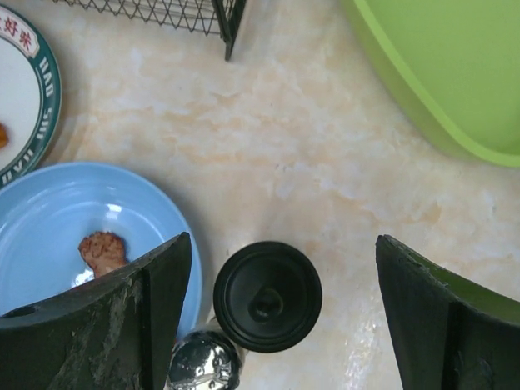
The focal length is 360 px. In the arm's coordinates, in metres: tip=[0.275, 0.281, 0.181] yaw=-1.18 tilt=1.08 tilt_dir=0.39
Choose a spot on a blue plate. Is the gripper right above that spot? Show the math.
Blue plate: pixel (16, 264)
Where the gripper would land: (283, 249)
Offset right in the image ≈ -0.221 m
Offset up in the image ≈ -0.009 m
Image right, in the arm's axes = (cos(yaw), sin(yaw)) = (cos(-1.18), sin(-1.18)) = (0.381, -0.925)
Image up, in the arm's axes = (-sin(yaw), cos(yaw)) = (0.925, 0.381)
Move = offset right × image right + offset up × image up = -0.221 × (0.381, -0.925) + (-0.009) × (0.925, 0.381) = (-0.093, 0.201) m
Goal = tip + move = (0.275, 0.281) + (-0.093, 0.201) = (0.182, 0.482) m
Length of the move = √((-0.093)² + 0.201²) = 0.221 m
Lined up (within 0.02 m)? 0.221 ≥ 0.02, so no
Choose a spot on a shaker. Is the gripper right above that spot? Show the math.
Shaker: pixel (269, 285)
Where the gripper would land: (283, 249)
Offset right in the image ≈ -0.007 m
Offset up in the image ≈ -0.020 m
Image right, in the arm's axes = (cos(yaw), sin(yaw)) = (cos(-1.18), sin(-1.18)) = (0.381, -0.925)
Image up, in the arm's axes = (-sin(yaw), cos(yaw)) = (0.925, 0.381)
Move = offset right × image right + offset up × image up = -0.007 × (0.381, -0.925) + (-0.020) × (0.925, 0.381) = (-0.021, -0.001) m
Goal = tip + move = (0.275, 0.281) + (-0.021, -0.001) = (0.254, 0.280) m
Length of the move = √((-0.021)² + (-0.001)²) = 0.021 m
Lined up (within 0.02 m)? 0.021 ≥ 0.02, so no
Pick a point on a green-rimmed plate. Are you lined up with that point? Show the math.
Green-rimmed plate: pixel (2, 62)
Where the gripper would land: (283, 249)
Offset right in the image ≈ -0.258 m
Offset up in the image ≈ 0.170 m
Image right, in the arm's axes = (cos(yaw), sin(yaw)) = (cos(-1.18), sin(-1.18)) = (0.381, -0.925)
Image up, in the arm's axes = (-sin(yaw), cos(yaw)) = (0.925, 0.381)
Move = offset right × image right + offset up × image up = -0.258 × (0.381, -0.925) + 0.170 × (0.925, 0.381) = (0.059, 0.303) m
Goal = tip + move = (0.275, 0.281) + (0.059, 0.303) = (0.334, 0.584) m
Length of the move = √(0.059² + 0.303²) = 0.309 m
Lined up (within 0.02 m)? 0.309 ≥ 0.02, so no
